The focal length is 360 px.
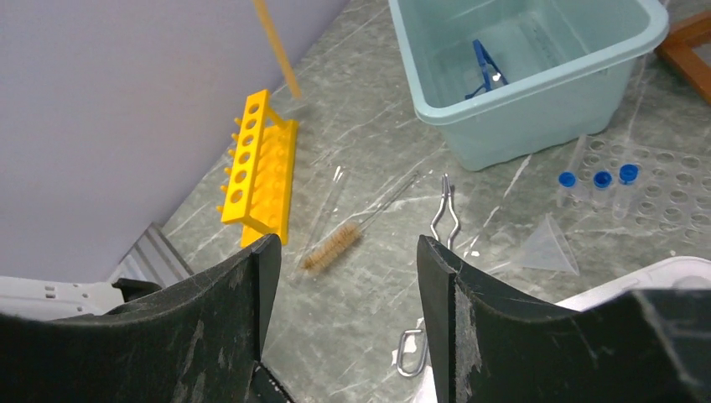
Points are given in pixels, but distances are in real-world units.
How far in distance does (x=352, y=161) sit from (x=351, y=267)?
167 mm

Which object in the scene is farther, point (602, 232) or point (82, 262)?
point (82, 262)

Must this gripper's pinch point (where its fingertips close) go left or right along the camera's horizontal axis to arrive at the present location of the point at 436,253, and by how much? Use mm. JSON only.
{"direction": "right", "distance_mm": 29}

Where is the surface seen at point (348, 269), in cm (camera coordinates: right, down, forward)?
(-1.8, 9.0, 46.9)

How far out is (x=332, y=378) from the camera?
1.352 feet

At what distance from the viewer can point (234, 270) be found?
0.10 meters

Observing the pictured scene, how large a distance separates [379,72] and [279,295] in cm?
39.4

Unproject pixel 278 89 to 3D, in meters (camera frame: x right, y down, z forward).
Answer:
(-0.166, -0.219, 0.723)

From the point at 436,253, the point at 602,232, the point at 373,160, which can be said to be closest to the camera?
the point at 436,253

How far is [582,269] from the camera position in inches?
14.06

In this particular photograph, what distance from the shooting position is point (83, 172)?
0.57 metres

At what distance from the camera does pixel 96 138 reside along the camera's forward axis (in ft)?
1.85

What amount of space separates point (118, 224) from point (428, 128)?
56.1 cm

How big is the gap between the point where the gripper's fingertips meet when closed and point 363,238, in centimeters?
33.3

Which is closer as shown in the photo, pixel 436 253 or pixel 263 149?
pixel 436 253

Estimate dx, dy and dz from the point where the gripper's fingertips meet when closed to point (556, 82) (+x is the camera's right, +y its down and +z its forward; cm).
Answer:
(17.1, -11.8, 15.7)

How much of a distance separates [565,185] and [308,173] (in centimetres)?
37.0

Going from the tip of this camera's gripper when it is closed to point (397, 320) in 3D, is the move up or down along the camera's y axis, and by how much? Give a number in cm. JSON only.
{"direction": "down", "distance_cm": 11.8}

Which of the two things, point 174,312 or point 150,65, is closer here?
point 174,312

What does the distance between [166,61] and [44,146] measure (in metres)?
0.21

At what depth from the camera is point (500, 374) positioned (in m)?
0.06

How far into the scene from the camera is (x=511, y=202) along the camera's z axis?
41.9 centimetres

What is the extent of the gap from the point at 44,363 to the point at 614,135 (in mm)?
493

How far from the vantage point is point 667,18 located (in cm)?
28.6

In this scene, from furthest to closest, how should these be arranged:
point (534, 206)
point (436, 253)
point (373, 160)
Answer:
point (373, 160)
point (534, 206)
point (436, 253)

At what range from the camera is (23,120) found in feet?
1.62

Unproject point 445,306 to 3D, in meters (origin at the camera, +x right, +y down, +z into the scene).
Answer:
(0.022, 0.028, 0.096)
